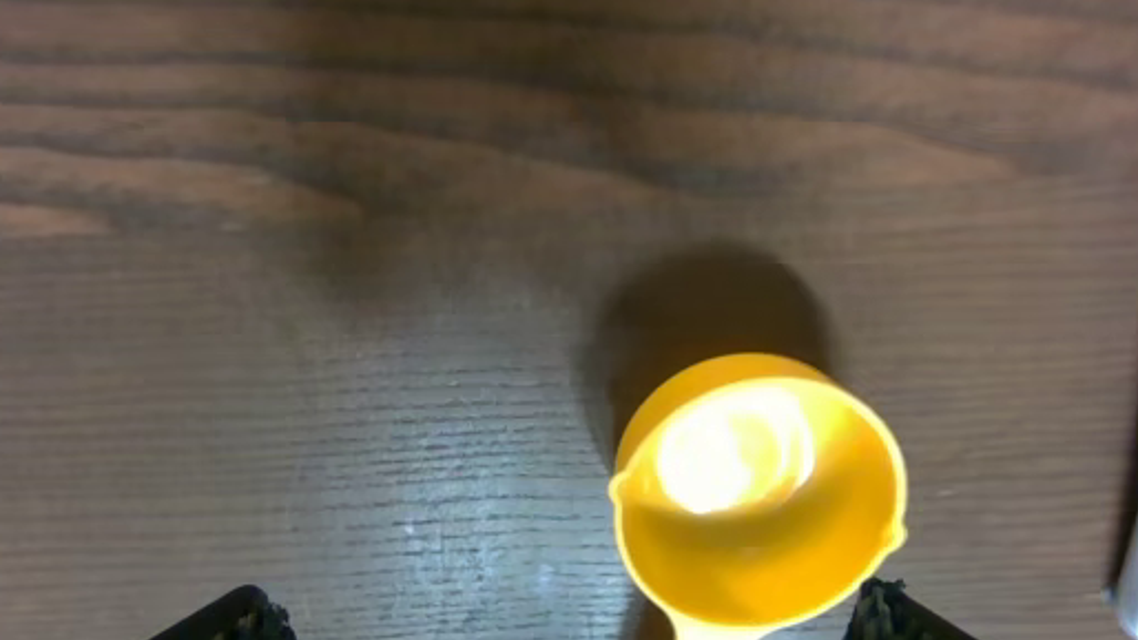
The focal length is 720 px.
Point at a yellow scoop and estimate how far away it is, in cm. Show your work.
Location: (758, 481)
Edges: (626, 566), (876, 562)
Span in pixels = sqrt((876 - 626)^2 + (566 - 562)^2) = 250 px
True span: about 5.9 cm
Distance from the camera = focal length * true span / span in pixels = 720 * 5.9 / 250 = 17.0 cm
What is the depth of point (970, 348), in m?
0.188
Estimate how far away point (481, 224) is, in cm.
17.3
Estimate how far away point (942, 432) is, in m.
0.192
